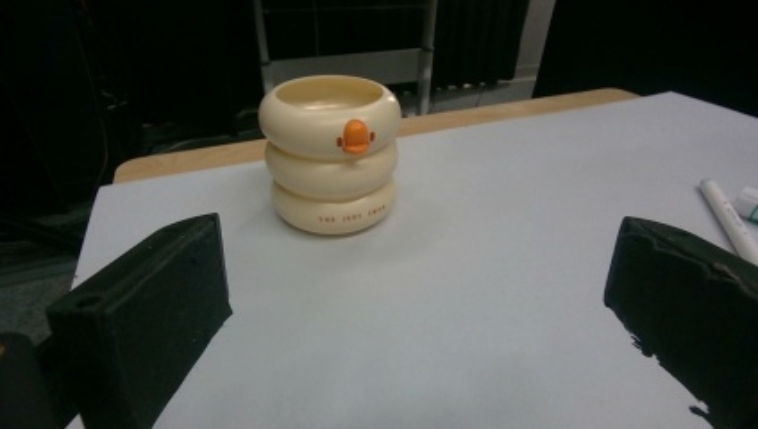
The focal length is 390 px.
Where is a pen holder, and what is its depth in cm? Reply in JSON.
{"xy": [328, 115], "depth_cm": 25.1}
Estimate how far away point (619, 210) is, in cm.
34.0
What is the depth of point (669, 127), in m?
0.500
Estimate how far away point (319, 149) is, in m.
0.253
